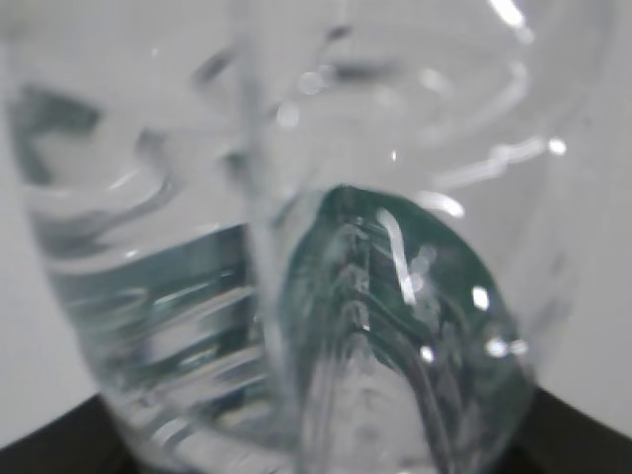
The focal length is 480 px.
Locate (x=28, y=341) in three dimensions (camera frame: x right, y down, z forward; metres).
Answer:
(-0.170, 0.072, 0.287)

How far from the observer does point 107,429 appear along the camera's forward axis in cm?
6.9

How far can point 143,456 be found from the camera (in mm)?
68

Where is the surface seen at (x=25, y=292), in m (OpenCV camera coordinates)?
(-0.170, 0.043, 0.284)

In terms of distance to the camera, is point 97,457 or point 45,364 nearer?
point 97,457

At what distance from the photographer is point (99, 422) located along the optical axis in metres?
0.071

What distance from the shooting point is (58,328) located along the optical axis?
1.030 ft

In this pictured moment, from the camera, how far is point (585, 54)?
328mm

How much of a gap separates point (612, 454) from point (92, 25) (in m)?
0.332

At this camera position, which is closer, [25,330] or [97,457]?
[97,457]

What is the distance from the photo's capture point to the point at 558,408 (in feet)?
0.245

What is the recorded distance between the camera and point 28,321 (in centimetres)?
28.7

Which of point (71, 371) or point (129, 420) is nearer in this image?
point (129, 420)

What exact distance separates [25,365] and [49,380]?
0.088 ft

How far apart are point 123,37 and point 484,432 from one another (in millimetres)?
307

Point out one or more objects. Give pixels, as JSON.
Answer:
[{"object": "bottle", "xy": [297, 277]}]

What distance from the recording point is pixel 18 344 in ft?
0.914
